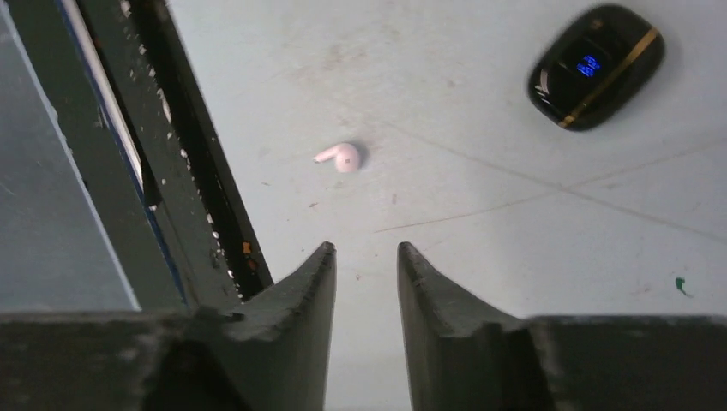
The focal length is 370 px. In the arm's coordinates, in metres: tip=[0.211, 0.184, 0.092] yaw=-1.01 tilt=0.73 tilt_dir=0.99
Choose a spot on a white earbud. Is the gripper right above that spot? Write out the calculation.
White earbud: pixel (341, 151)
Going straight down, the gripper lands at: (415, 203)
Error right in the image ≈ -0.049 m
Error up in the image ≈ 0.032 m
Image right, in the arm's axes = (cos(yaw), sin(yaw)) = (cos(-1.01), sin(-1.01)) = (0.532, -0.847)
Image up, in the arm's axes = (-sin(yaw), cos(yaw)) = (0.847, 0.532)
Move = error right × image right + error up × image up = -0.049 × (0.532, -0.847) + 0.032 × (0.847, 0.532) = (0.001, 0.059) m
Target = tip + move = (0.211, 0.184) + (0.001, 0.059) = (0.212, 0.243) m
Length of the move = √(0.001² + 0.059²) = 0.059 m
Lined up (within 0.02 m)? 0.059 ≥ 0.02, so no
